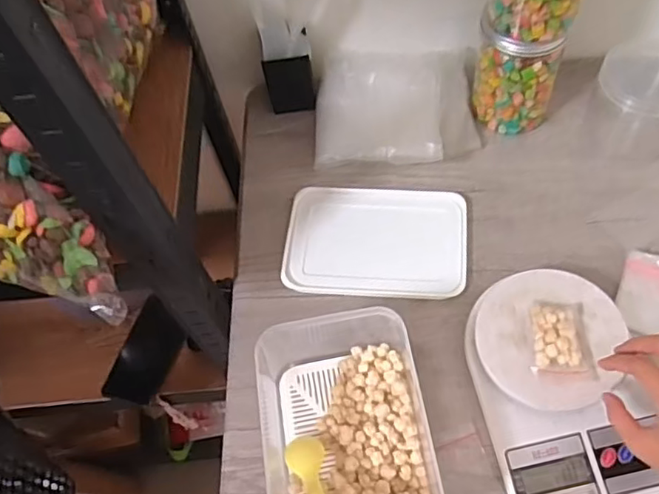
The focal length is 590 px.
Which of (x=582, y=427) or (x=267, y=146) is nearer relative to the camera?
(x=582, y=427)

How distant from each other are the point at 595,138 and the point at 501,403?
35.2 cm

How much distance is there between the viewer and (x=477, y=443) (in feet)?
1.646

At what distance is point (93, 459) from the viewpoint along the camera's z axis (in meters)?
1.108

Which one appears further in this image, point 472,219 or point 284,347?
point 472,219

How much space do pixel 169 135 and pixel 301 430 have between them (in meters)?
0.318

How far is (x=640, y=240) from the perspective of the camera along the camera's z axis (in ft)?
1.929

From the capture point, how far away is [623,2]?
2.294ft

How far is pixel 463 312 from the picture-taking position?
57.3cm

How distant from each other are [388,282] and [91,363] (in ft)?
2.126

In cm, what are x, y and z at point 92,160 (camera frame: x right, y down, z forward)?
(-16.1, -5.8, 42.2)

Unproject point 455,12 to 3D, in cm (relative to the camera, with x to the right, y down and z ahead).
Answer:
(14.1, -26.1, 66.4)

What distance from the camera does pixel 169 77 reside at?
664 millimetres

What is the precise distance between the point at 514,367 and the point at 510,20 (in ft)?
1.095

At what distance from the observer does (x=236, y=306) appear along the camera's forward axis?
2.000 ft

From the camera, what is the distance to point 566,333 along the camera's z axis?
49.3 cm

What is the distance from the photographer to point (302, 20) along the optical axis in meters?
0.701

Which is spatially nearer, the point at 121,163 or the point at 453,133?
the point at 121,163

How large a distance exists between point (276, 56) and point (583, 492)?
21.05 inches

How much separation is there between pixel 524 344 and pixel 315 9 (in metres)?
0.443

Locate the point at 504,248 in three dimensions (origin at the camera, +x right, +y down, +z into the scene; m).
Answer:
(0.184, 0.002, 0.610)

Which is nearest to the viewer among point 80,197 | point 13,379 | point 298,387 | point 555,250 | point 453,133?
point 80,197

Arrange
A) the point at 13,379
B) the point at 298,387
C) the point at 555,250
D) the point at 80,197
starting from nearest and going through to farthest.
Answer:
1. the point at 80,197
2. the point at 298,387
3. the point at 555,250
4. the point at 13,379
